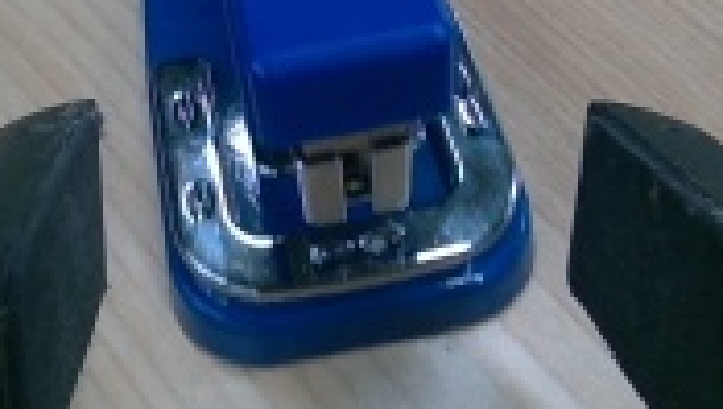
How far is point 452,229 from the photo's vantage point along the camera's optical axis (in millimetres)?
137

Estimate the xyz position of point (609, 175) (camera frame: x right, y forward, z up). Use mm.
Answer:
(25, 96, 3)

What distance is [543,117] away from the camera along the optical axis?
163mm

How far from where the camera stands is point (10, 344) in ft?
0.22

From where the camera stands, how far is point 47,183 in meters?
0.08

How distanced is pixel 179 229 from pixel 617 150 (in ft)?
0.23

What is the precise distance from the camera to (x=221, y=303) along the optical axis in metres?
0.14

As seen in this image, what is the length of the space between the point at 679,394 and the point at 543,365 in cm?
5.4

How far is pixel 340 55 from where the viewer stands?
0.10 m

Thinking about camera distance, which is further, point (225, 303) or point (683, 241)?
point (225, 303)

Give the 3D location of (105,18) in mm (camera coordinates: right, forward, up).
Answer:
(-52, 176, 38)

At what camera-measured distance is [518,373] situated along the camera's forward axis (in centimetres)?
14.0

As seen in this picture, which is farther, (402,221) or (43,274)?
(402,221)

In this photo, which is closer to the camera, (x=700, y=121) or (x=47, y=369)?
(x=47, y=369)

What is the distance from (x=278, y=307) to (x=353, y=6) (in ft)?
0.18

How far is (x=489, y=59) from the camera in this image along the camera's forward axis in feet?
0.56

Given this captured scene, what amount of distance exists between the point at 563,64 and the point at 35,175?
11.4 centimetres

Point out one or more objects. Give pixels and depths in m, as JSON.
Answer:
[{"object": "stapler", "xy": [307, 18], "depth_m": 0.097}]
